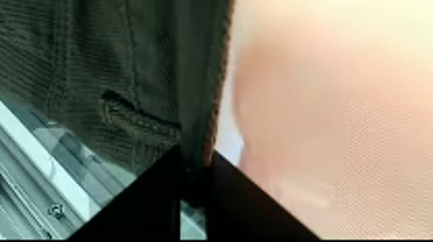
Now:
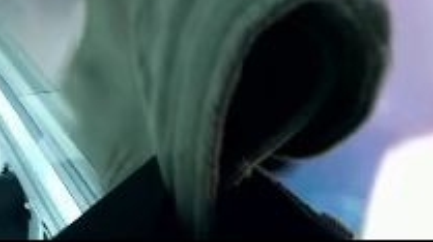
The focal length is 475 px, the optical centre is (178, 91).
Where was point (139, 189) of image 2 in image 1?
on the gripper
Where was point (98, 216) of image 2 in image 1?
on the gripper
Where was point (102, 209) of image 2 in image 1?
on the gripper
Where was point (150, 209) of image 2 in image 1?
on the gripper
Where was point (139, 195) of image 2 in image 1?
on the gripper
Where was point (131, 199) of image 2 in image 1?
on the gripper
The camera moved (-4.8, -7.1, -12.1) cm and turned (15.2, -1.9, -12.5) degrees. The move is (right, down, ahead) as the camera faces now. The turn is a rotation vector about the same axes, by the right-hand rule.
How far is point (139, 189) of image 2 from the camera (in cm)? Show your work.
In image 1: it moves with the camera, so can't triangulate
Depth by eye ≈ 12.8 cm
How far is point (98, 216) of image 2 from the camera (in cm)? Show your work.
In image 1: it moves with the camera, so can't triangulate
Depth by eye ≈ 11.3 cm
